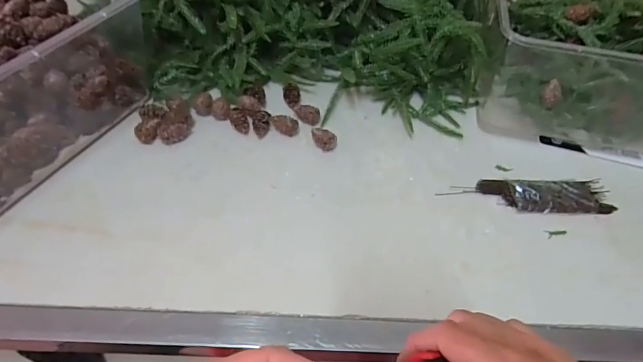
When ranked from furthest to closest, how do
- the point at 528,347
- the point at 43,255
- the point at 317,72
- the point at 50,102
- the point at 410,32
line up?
the point at 317,72
the point at 410,32
the point at 50,102
the point at 43,255
the point at 528,347

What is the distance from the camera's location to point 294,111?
1.758ft

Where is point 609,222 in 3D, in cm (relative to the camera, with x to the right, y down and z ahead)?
(31.7, 4.5, 46.4)

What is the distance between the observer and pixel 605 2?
548mm

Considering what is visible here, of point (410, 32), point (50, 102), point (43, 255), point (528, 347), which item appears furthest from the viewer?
point (410, 32)

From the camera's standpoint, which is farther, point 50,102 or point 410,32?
point 410,32

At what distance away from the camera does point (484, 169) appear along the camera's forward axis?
0.50m

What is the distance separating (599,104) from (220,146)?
1.518ft

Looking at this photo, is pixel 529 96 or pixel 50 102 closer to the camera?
pixel 50 102

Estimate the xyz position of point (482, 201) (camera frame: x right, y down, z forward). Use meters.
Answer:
(0.179, 0.023, 0.470)

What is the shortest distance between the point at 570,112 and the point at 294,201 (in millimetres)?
363

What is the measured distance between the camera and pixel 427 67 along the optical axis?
0.54 meters

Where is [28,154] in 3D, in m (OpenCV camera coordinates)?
(-0.300, -0.027, 0.433)

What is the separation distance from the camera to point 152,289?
38.9cm

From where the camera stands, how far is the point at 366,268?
41.8cm

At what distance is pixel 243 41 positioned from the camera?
53.8cm

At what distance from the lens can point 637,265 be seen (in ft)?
1.45

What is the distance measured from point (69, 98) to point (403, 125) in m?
0.40

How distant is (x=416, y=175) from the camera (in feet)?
1.62

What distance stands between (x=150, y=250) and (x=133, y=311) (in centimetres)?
6.1

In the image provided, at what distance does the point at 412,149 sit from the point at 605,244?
0.23m

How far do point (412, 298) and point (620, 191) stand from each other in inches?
11.35
